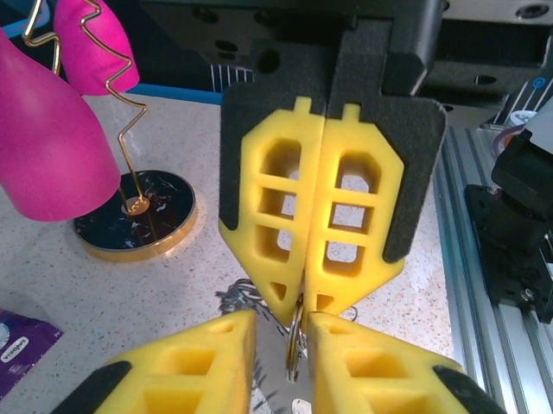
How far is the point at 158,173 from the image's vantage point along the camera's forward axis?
1.600 feet

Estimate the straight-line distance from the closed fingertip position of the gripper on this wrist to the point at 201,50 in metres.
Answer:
0.085

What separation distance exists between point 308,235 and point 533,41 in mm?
76

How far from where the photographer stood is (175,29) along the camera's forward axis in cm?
9.1

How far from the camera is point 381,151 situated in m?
0.077

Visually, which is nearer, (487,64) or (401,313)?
(487,64)

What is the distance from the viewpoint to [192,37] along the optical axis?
94 mm

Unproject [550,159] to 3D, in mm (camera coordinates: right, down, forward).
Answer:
(264, -45, 320)

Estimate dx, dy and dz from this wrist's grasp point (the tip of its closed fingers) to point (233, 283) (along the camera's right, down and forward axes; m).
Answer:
(-0.049, 0.051, 0.280)

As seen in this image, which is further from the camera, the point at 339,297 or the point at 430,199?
the point at 430,199

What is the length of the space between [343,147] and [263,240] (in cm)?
3.4

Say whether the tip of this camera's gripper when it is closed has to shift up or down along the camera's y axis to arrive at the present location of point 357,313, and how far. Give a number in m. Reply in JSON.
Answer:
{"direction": "down", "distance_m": 0.079}

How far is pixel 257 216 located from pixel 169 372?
41 millimetres

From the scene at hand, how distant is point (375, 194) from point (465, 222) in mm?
444

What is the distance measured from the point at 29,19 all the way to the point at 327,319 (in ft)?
1.053

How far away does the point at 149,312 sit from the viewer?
0.352m

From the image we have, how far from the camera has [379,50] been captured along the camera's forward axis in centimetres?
7.1

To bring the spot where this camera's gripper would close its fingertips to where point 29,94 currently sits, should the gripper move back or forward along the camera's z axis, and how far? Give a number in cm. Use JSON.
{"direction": "forward", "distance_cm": 11.6}

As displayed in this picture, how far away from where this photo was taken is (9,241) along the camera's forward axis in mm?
419

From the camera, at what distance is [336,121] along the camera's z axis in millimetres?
77

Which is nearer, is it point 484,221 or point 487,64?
point 487,64

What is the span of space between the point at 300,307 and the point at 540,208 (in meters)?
0.354

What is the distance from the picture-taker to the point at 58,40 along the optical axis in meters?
0.278

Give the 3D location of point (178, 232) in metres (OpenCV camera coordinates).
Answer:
(-0.121, 0.032, 0.414)

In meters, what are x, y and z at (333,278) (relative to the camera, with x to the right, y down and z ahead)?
(0.015, 0.019, 0.090)

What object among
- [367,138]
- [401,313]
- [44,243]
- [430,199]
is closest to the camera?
[367,138]

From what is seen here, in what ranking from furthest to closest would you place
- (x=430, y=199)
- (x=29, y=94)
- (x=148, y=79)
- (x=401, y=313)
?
(x=148, y=79)
(x=430, y=199)
(x=401, y=313)
(x=29, y=94)
